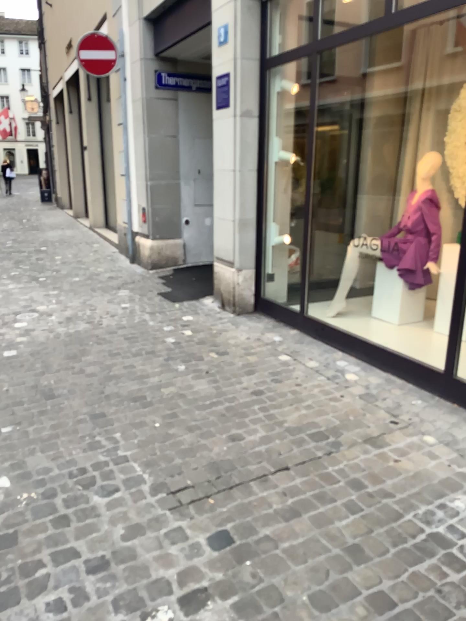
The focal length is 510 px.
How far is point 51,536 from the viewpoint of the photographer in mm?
1980

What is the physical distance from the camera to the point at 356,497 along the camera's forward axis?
7.11 feet

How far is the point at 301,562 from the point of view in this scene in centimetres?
182

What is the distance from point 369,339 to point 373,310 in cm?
77

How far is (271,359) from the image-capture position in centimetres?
372

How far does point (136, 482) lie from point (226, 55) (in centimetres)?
357

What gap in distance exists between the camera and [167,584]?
1730 mm

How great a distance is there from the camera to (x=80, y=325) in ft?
14.9

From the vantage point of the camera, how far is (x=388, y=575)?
1.76m

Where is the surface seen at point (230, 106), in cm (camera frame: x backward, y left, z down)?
(-438, 1, -169)

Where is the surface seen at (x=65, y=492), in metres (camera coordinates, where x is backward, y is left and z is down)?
(-2.24, 0.73, 0.83)

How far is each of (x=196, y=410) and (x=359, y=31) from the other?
8.79 feet

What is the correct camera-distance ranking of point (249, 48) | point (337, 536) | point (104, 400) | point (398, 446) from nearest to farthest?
point (337, 536) → point (398, 446) → point (104, 400) → point (249, 48)

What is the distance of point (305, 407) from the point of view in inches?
117

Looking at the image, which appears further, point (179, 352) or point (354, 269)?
point (354, 269)

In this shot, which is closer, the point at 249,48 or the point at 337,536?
the point at 337,536

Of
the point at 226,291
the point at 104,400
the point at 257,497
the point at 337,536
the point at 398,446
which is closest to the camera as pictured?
the point at 337,536

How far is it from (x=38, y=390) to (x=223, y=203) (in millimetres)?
2315

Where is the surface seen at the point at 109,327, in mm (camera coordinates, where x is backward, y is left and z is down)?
(-4484, 1078, 209)

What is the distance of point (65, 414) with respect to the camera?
296 centimetres

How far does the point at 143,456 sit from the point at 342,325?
2135 mm

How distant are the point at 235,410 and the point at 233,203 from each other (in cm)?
223

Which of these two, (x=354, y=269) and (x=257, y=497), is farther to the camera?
(x=354, y=269)
